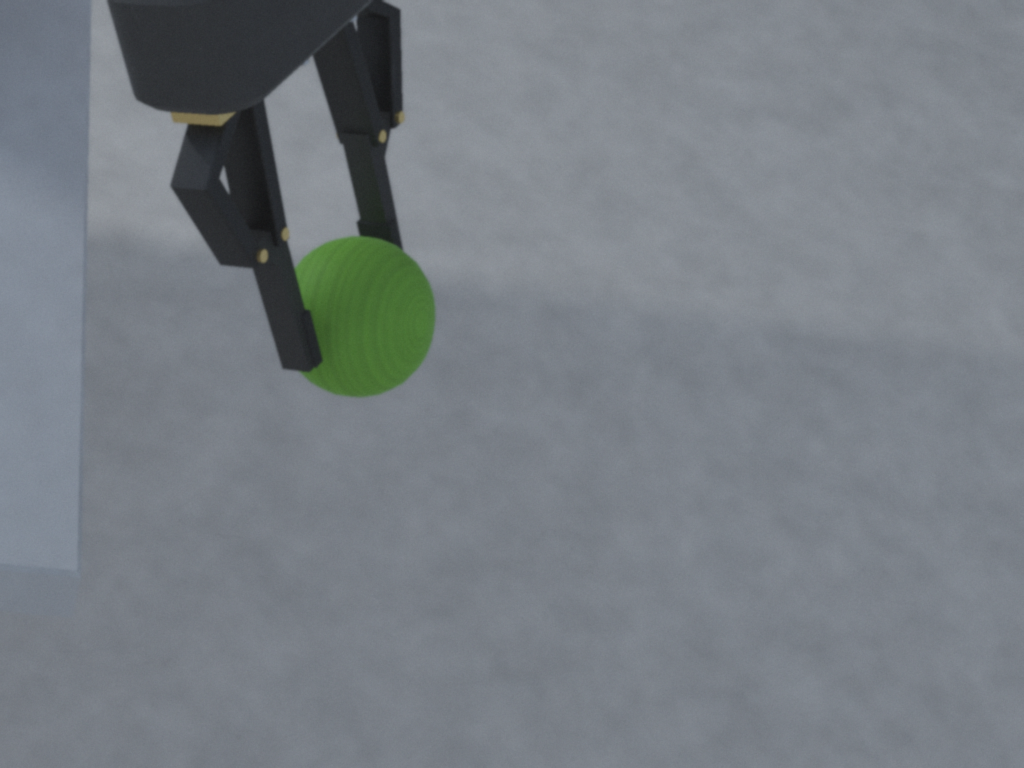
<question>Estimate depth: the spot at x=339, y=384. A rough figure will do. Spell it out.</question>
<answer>Eighty-four centimetres</answer>
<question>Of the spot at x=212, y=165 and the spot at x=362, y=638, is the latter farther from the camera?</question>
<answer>Yep</answer>
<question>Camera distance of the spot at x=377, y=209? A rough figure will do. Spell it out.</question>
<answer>Eighty-six centimetres</answer>
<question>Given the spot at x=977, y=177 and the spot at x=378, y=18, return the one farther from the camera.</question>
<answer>The spot at x=977, y=177</answer>
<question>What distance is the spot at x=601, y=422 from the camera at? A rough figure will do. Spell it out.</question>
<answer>Two hundred fourteen centimetres</answer>
